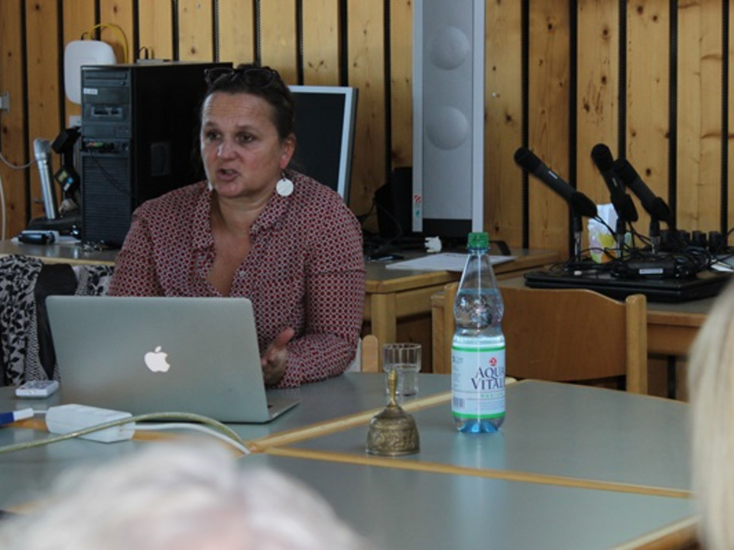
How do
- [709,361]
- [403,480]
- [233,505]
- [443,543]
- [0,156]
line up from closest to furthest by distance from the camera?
1. [233,505]
2. [709,361]
3. [443,543]
4. [403,480]
5. [0,156]

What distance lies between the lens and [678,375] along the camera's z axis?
805 cm

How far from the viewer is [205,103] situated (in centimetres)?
630

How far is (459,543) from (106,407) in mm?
1465

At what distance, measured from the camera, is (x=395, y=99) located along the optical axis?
9.58 meters

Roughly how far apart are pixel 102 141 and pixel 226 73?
9.25 ft

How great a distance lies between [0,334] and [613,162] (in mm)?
2123

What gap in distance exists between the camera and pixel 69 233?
9.85 m

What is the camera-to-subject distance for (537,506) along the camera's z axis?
354cm

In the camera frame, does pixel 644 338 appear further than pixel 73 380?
Yes

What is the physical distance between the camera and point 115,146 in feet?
29.9

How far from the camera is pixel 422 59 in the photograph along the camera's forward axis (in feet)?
28.9

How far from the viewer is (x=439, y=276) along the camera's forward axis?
7.91 metres

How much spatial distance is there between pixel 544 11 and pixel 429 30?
0.44 meters

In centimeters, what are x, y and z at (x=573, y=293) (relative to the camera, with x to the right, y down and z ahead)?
(43, 4, 568)

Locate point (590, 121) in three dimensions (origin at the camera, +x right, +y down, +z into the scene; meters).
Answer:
(0.73, -0.50, 8.80)

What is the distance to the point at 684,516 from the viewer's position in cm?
344

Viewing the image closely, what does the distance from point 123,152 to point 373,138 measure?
3.38 ft

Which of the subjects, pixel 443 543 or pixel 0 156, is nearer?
pixel 443 543

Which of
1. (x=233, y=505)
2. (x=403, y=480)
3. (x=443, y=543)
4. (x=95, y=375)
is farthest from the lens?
(x=95, y=375)

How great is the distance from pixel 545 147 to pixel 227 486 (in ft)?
26.2

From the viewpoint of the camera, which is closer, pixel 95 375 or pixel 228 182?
pixel 95 375

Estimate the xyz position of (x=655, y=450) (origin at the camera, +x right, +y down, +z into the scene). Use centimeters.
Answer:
(44, 27, 413)
